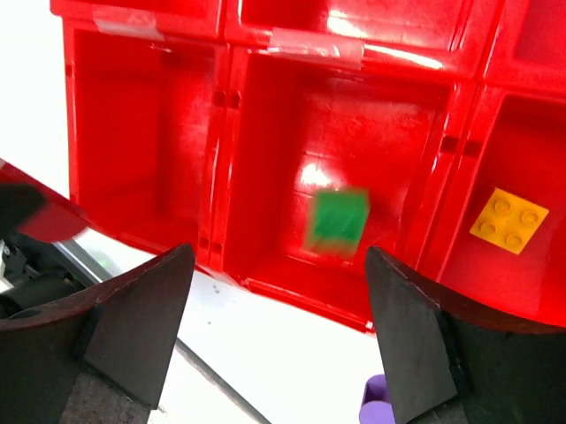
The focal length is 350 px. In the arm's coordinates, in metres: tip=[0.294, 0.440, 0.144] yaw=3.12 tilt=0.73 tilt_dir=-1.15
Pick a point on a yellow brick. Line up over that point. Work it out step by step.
Yellow brick: pixel (508, 221)
Where the gripper would land: (328, 211)
Error right in the image ≈ 0.106 m
Error up in the image ≈ -0.002 m
Image right, in the arm's axes = (cos(yaw), sin(yaw)) = (cos(3.12), sin(3.12)) = (-1.000, 0.022)
Image up, in the arm's axes = (-sin(yaw), cos(yaw)) = (-0.022, -1.000)
Move = error right × image right + error up × image up = 0.106 × (-1.000, 0.022) + (-0.002) × (-0.022, -1.000) = (-0.106, 0.004) m
Goal = tip + move = (0.294, 0.440) + (-0.106, 0.004) = (0.188, 0.444) m
Distance to move = √((-0.106)² + 0.004²) = 0.106 m
Lined up already (within 0.02 m)? 0.106 ≥ 0.02, so no
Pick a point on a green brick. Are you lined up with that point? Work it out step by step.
Green brick: pixel (338, 221)
Where the gripper would land: (328, 211)
Error right in the image ≈ 0.006 m
Error up in the image ≈ -0.005 m
Image right, in the arm's axes = (cos(yaw), sin(yaw)) = (cos(3.12), sin(3.12)) = (-1.000, 0.022)
Image up, in the arm's axes = (-sin(yaw), cos(yaw)) = (-0.022, -1.000)
Move = error right × image right + error up × image up = 0.006 × (-1.000, 0.022) + (-0.005) × (-0.022, -1.000) = (-0.006, 0.005) m
Goal = tip + move = (0.294, 0.440) + (-0.006, 0.005) = (0.288, 0.445) m
Distance to move = √((-0.006)² + 0.005²) = 0.008 m
Lined up (within 0.02 m)? 0.008 < 0.02, so yes
